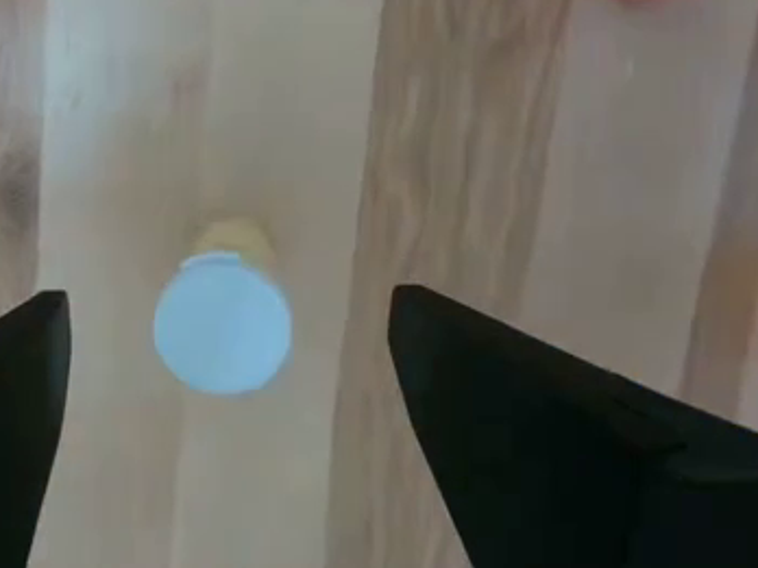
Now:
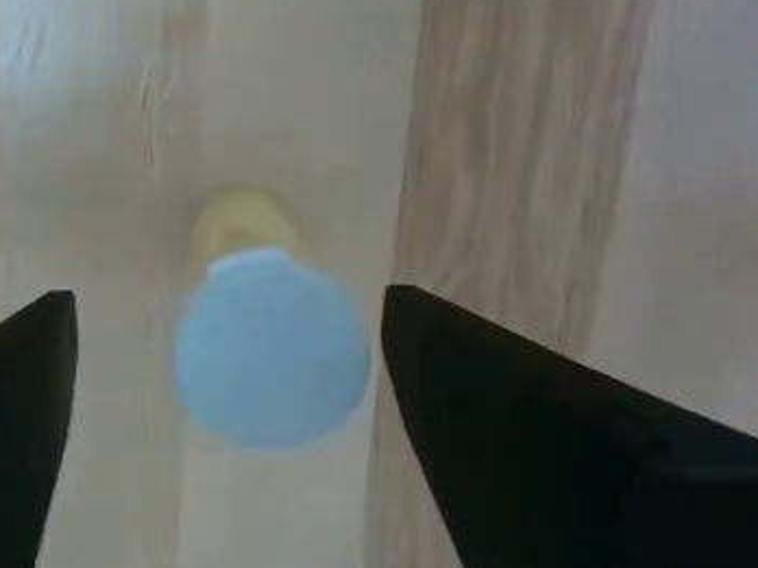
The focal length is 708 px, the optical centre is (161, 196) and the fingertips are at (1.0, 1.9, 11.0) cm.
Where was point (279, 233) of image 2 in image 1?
[256, 246]
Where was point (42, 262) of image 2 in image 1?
[74, 262]
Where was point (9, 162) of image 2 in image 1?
[53, 183]
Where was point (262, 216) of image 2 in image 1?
[244, 232]
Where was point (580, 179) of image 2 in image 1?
[505, 210]
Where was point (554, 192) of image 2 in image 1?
[484, 221]
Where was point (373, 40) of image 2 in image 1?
[335, 99]
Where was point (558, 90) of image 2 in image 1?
[486, 140]
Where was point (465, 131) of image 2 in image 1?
[410, 171]
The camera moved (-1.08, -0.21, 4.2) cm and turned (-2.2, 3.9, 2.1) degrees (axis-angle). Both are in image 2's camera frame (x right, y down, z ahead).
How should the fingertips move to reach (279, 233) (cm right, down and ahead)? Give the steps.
Match in image 1: (256, 246)
Lens distortion: small
With the camera's turn undone = (256, 246) rotated by (2.2, -3.9, -2.1) degrees = (208, 216)
Parallax in x = 208 - 279 = -71 px
Pixels from centre = 208 - 161 = 47 px
Depth = (focal length * move right - pixels from centre * move ahead) / parallax = (708 * (-1.08) - 47 * 4.2) / (-71) = (-764.64 - 197.4) / (-71) = -962.04 / (-71) = 13.5 cm
Right of the camera = (x - centre x) * depth / focal length = (279 - 161) * 13.5 / 708 = 2.2 cm
Down from the camera = (y - centre y) * depth / focal length = (233 - 196) * 13.5 / 708 = 0.7 cm
From the fingertips = (right, down, depth) - fingertips = (2.2, 0.7, 13.5) - (1.0, 1.9, 11.0) = (1.2, -1.2, 2.5) cm
Between the fingers? no
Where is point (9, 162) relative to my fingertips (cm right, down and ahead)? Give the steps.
Match in image 1: (53, 183)
Lens distortion: small
With the camera's turn undone = (53, 183) rotated by (2.2, -3.9, -2.1) degrees = (2, 160)
Parallax in x = 2 - 9 = -7 px, too small to triangulate
Depth by eye ≈ 14.8 cm
Right of the camera = (x - centre x) * depth / focal length = (9 - 161) * 14.8 / 708 = -3.2 cm
Down from the camera = (y - centre y) * depth / focal length = (162 - 196) * 14.8 / 708 = -0.7 cm
From the fingertips = (right, down, depth) - fingertips = (-3.2, -0.7, 14.8) - (1.0, 1.9, 11.0) = (-4.2, -2.6, 3.8) cm
Between the fingers? no
